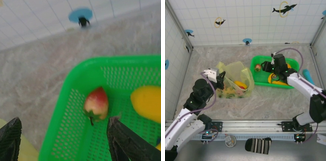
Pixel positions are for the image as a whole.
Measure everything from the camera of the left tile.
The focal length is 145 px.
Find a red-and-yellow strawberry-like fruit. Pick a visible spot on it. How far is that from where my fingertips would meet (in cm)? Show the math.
Where the fingertips would meet: at (64, 125), depth ≈ 9.5 cm
Red-and-yellow strawberry-like fruit: at (96, 102), depth ≈ 28.0 cm
Ahead = object depth - fingertip depth = 28.0 - 9.5 = 18.5 cm
Right of the fingertips ≈ 6.7 cm
Down from the fingertips ≈ 2.4 cm
Distance = √(ahead² + right² + down²) = √(18.5² + 6.7² + 2.4²) = 19.8 cm
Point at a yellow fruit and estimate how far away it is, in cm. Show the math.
Position in the image: (155, 104)
Edges: (154, 86), (154, 121)
Apparent size = 121 - 86 = 35 px
Real size ≈ 5.9 cm
Depth = focal length · real size / apparent size = 145 · 5.9 / 35 = 24.4 cm
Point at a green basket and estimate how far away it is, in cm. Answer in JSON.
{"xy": [63, 94], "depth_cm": 29.0}
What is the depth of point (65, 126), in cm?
28.0
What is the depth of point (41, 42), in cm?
60.8
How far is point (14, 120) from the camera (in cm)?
8.6
